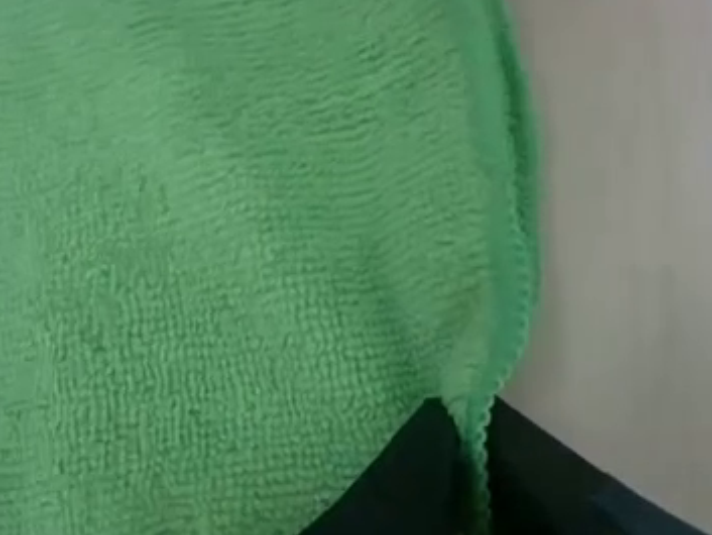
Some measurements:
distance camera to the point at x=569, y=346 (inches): 4.6
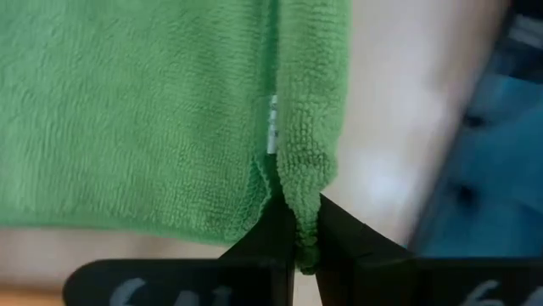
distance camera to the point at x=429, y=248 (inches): 7.1
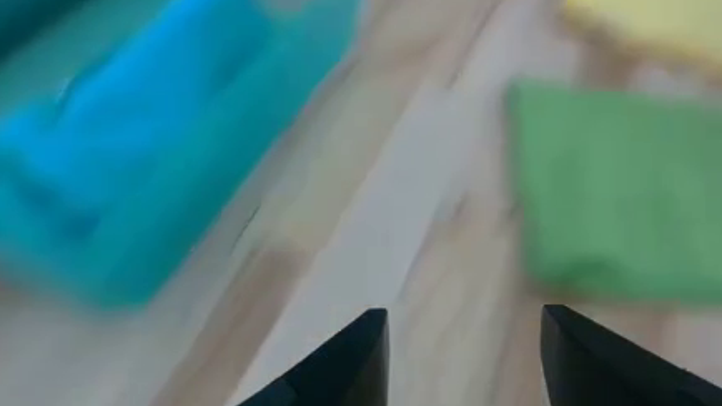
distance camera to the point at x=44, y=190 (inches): 8.1
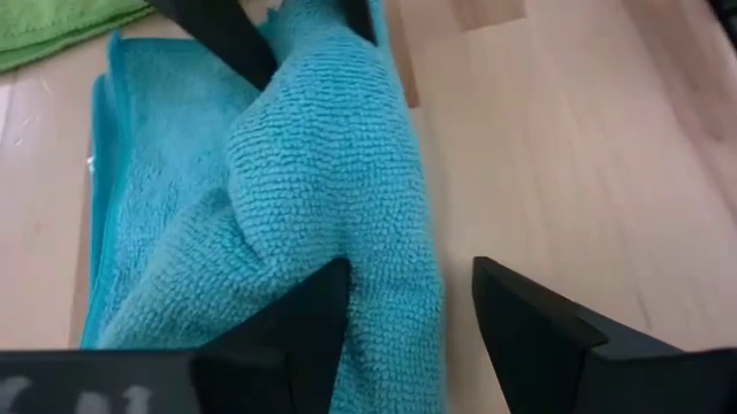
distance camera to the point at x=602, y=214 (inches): 3.9
